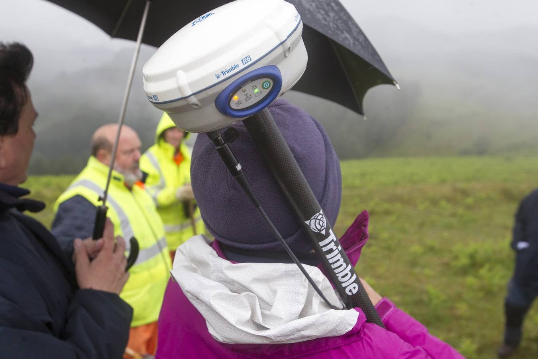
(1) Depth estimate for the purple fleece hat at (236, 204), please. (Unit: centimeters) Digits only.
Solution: 102
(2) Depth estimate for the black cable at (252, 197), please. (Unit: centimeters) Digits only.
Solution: 98
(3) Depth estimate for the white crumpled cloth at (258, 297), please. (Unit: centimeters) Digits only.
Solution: 98
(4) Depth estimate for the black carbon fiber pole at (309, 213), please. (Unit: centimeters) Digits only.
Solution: 100
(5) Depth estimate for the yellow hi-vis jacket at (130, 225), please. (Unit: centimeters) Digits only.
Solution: 253
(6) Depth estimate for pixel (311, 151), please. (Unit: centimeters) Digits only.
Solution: 102
